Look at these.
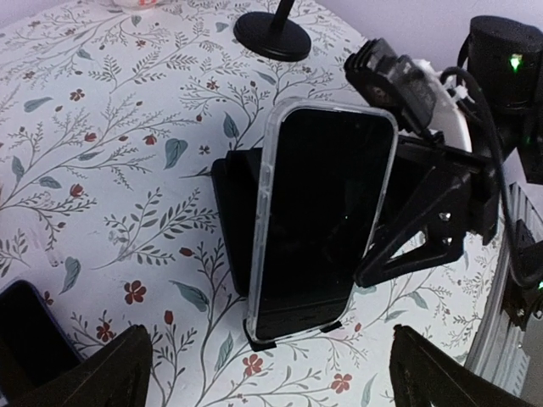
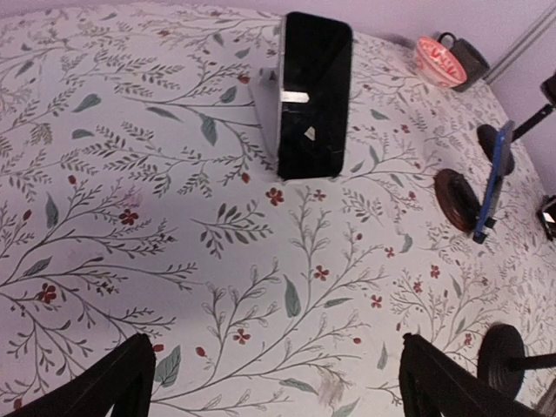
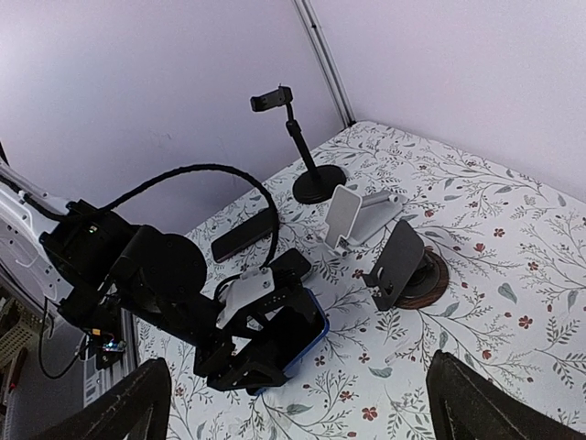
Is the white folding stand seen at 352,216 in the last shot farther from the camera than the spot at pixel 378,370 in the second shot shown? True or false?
True.
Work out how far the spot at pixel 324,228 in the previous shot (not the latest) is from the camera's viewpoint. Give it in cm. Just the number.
27.0
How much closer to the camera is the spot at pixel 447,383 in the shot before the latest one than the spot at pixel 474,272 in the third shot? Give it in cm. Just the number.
28.8
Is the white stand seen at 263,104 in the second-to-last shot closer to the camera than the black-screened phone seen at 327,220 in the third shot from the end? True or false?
False.
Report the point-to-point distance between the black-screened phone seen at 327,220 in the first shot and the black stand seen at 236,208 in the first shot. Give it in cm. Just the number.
9.0
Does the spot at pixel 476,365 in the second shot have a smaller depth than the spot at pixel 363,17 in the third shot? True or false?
True.
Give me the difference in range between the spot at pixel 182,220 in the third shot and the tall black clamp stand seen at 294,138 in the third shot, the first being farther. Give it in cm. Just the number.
20.2
